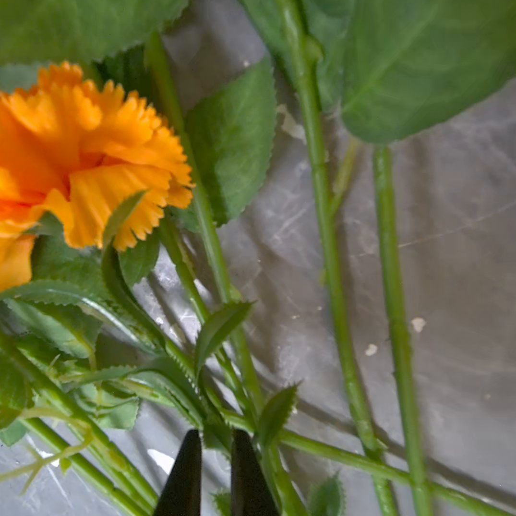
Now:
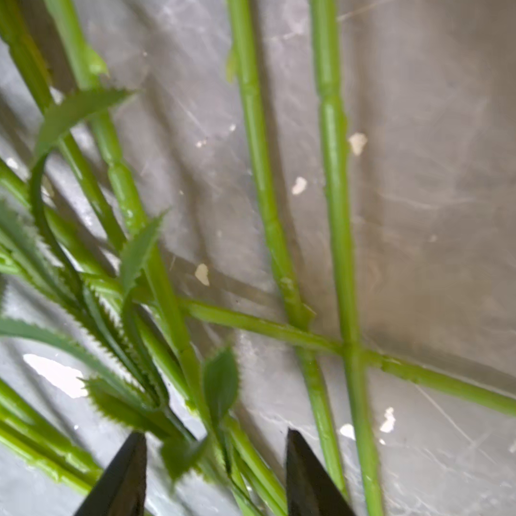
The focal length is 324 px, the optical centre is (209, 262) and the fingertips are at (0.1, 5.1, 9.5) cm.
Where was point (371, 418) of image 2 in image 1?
out of view
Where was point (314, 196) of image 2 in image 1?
[383, 358]
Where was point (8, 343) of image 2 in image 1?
[138, 439]
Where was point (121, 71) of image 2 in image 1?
[241, 269]
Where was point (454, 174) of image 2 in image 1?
[502, 351]
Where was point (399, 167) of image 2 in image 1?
[454, 342]
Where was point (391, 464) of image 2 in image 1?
out of view
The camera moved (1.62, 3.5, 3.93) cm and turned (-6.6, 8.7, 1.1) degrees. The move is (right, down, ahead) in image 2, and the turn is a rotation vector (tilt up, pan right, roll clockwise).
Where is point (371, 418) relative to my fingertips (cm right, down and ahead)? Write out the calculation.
Same point in image 1: out of view, so can't triangulate
Estimated depth ≈ 11.8 cm
Right of the camera ≈ 5.9 cm
Down from the camera ≈ 5.3 cm
Offset = (right, down, depth) − fingertips = (5.9, 5.3, 11.8) − (0.1, 5.1, 9.5) = (5.8, 0.2, 2.3) cm
Between the fingers? no
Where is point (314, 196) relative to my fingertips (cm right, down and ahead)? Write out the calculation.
Same point in image 1: (383, 358)
Lens distortion: small, but non-square pixels can throw off triangulation
Estimated depth ≈ 9.2 cm
Right of the camera = (x − centre x) × depth / focal length = (314 − 209) × 9.2 / 324 = 3.0 cm
Down from the camera = (y − centre y) × depth / focal length = (196 − 262) × 9.2 / 324 = -1.9 cm
Offset = (right, down, depth) − fingertips = (3.0, -1.9, 9.2) − (0.1, 5.1, 9.5) = (2.9, -7.0, -0.3) cm
Between the fingers? no
